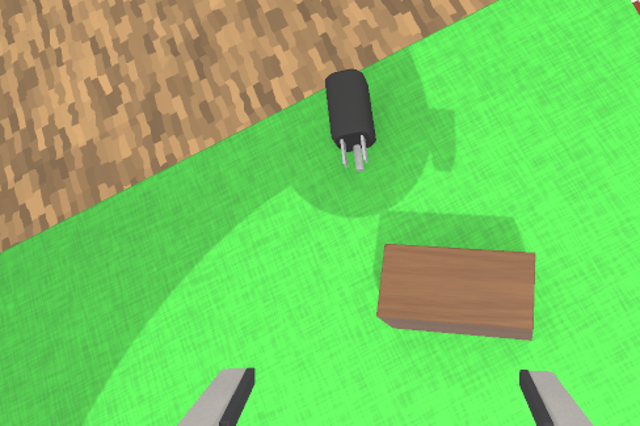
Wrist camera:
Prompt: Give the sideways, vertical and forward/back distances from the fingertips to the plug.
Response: Head 2.3 centimetres to the left, 6.0 centimetres up and 22.2 centimetres forward.

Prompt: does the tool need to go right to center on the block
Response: Yep

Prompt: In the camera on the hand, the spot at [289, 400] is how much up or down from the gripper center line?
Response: Shift 9.9 centimetres down to line up.

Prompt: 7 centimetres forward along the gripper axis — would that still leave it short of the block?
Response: Yep

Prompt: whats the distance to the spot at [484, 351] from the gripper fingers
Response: 18.9 centimetres in a straight line.

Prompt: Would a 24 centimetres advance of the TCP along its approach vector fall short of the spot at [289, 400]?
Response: Nope

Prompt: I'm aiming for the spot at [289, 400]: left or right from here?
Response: Left, that's it.

